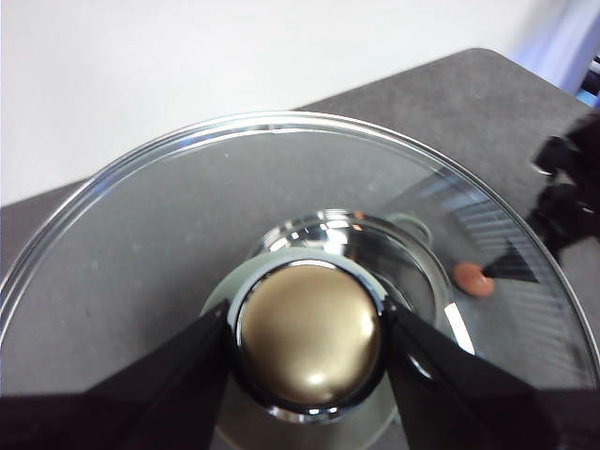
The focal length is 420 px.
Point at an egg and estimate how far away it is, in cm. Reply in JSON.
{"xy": [472, 279], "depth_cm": 61.3}
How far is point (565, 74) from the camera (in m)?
1.472
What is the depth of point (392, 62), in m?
0.984
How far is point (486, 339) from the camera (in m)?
0.576
